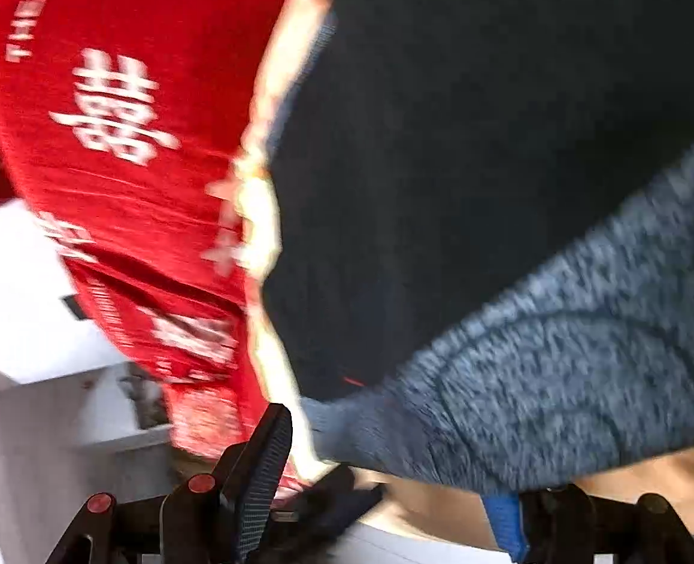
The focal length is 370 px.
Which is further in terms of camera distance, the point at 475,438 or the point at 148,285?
the point at 148,285

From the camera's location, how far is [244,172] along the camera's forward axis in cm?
53.6

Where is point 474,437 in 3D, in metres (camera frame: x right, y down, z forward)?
(0.035, 0.043, 0.090)

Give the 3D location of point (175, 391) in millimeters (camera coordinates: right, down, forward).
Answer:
(-759, 460, 1433)

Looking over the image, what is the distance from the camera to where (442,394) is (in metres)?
0.102

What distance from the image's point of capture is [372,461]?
0.162 meters

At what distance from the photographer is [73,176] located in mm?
518

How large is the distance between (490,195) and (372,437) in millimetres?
120

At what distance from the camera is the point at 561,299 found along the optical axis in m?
0.065

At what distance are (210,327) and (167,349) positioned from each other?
13.11 inches

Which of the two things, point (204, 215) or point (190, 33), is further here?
point (204, 215)

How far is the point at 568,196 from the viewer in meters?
0.061

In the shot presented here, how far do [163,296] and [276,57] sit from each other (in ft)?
2.334

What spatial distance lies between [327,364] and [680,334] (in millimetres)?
179

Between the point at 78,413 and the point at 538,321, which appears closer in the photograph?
the point at 538,321

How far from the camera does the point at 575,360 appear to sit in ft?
0.204

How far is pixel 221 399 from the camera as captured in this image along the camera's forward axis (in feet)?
4.616
